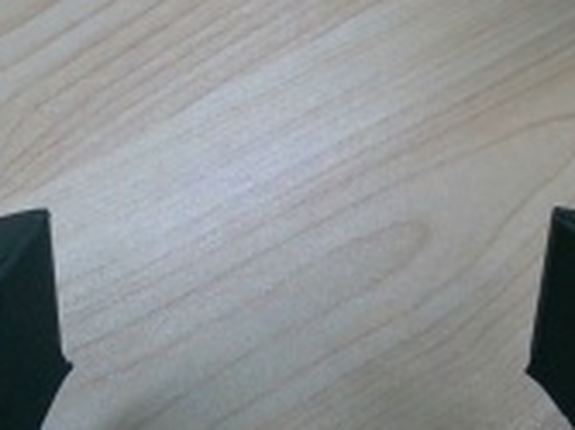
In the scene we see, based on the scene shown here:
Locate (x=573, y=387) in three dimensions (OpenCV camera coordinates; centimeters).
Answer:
(3.5, 2.1, 9.4)

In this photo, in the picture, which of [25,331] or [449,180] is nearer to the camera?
[25,331]

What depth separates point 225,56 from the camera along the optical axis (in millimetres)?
156

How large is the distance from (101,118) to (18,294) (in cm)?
6.7

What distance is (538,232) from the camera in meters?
0.137

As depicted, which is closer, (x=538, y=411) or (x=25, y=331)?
(x=25, y=331)

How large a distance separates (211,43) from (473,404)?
0.292ft

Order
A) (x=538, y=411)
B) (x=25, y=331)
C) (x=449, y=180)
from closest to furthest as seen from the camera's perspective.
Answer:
(x=25, y=331) → (x=538, y=411) → (x=449, y=180)

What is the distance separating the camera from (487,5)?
169 mm

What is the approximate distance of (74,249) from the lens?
128 millimetres

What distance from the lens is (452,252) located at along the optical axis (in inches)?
5.25

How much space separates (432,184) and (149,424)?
67 mm

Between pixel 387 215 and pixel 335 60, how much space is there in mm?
39

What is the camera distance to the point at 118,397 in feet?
0.376

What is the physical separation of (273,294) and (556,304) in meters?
0.047

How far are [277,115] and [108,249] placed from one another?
0.043 meters

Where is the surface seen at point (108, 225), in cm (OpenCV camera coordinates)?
(-3.2, 0.2, 13.2)

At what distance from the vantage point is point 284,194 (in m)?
0.138

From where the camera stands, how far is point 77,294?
124mm

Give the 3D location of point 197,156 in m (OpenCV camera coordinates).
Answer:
(-0.017, -0.011, 0.141)

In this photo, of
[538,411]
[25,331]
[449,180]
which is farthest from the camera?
[449,180]

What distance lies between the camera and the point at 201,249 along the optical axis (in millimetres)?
130

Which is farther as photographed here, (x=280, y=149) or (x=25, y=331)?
(x=280, y=149)
